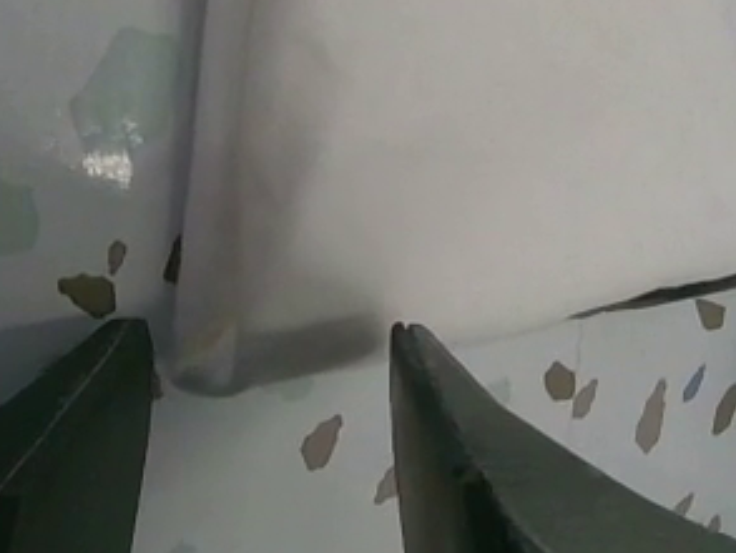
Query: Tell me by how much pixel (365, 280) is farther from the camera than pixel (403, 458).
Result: Roughly 2.8 cm.
